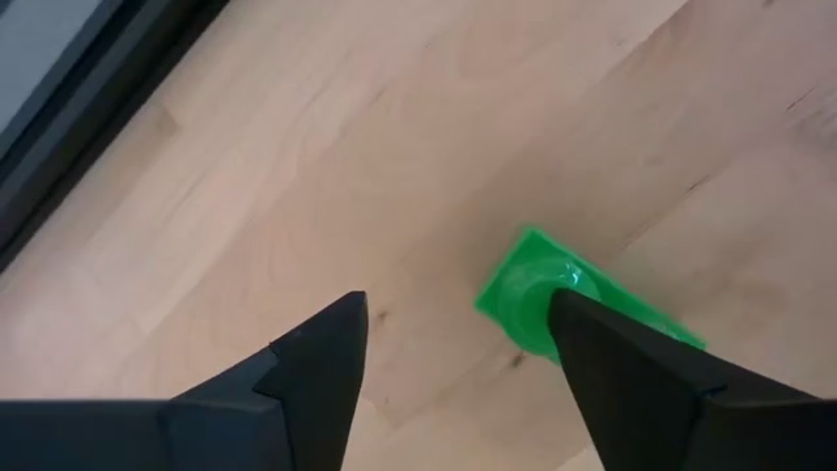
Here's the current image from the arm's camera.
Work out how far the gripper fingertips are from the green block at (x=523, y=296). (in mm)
19 millimetres

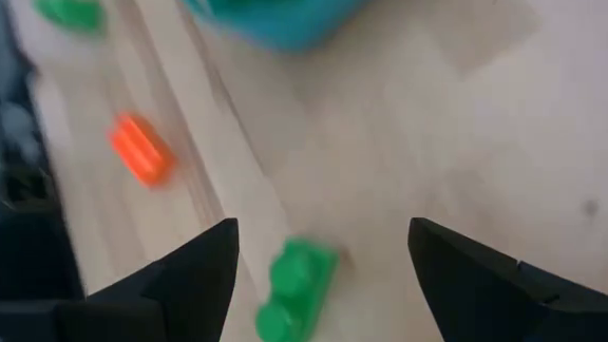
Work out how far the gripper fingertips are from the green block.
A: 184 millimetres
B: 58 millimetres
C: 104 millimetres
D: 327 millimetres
C

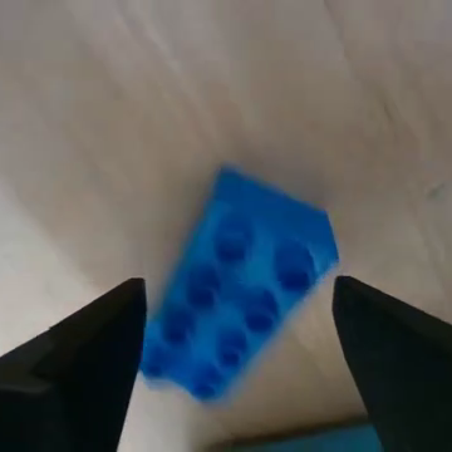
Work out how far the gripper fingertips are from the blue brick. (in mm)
16 millimetres

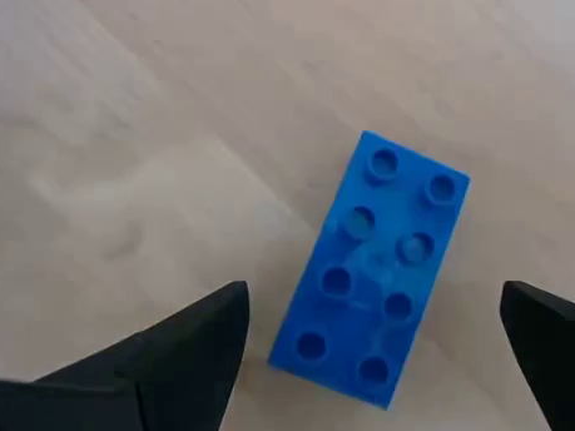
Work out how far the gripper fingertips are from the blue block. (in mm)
11 millimetres

